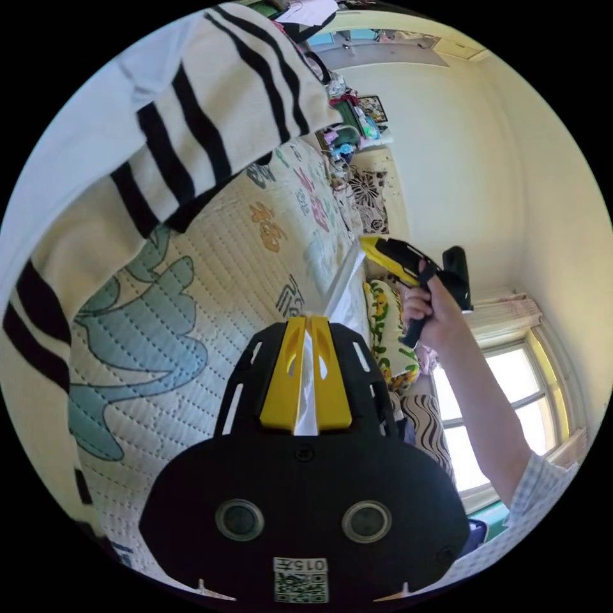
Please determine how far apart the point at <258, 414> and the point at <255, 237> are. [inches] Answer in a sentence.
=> A straight line from the point at <258, 414> to the point at <255, 237> would be 10.1 in long.
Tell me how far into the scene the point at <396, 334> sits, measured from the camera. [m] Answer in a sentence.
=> In camera coordinates, the point at <396, 334> has a depth of 1.524 m.
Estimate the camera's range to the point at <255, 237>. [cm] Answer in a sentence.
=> The camera sees the point at <255, 237> at a depth of 25.5 cm.
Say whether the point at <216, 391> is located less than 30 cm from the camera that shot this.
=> Yep
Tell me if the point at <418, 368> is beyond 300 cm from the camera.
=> Nope
